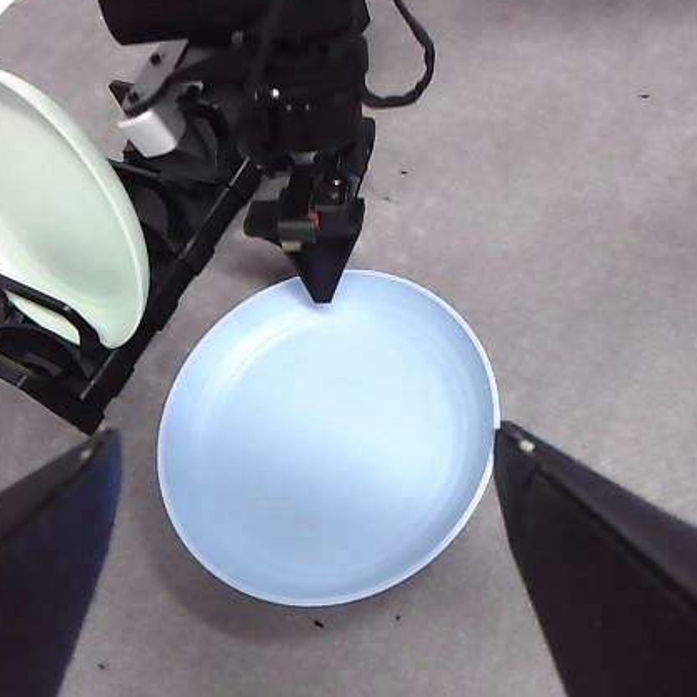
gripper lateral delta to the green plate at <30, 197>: 18.0 cm left
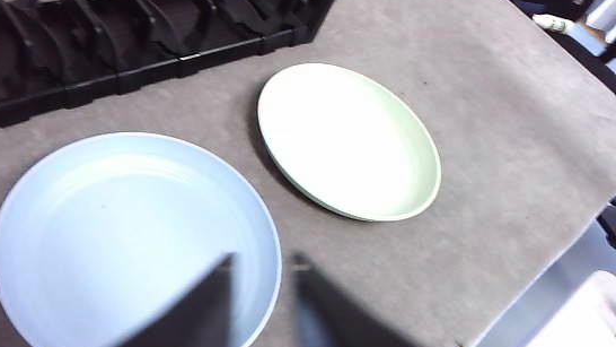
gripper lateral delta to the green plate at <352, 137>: 9.5 cm right
